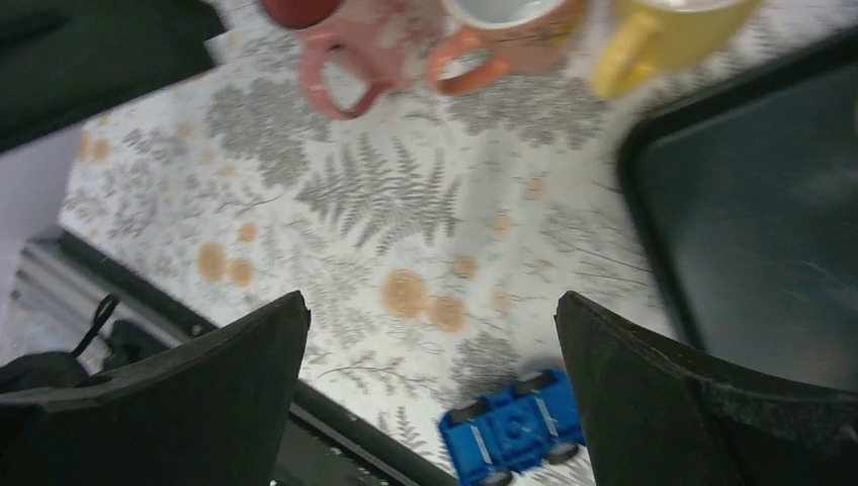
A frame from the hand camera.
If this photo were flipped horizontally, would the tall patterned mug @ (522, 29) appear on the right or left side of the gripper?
left

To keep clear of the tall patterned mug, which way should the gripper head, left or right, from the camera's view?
left

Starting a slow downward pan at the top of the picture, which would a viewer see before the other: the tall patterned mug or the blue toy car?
the tall patterned mug

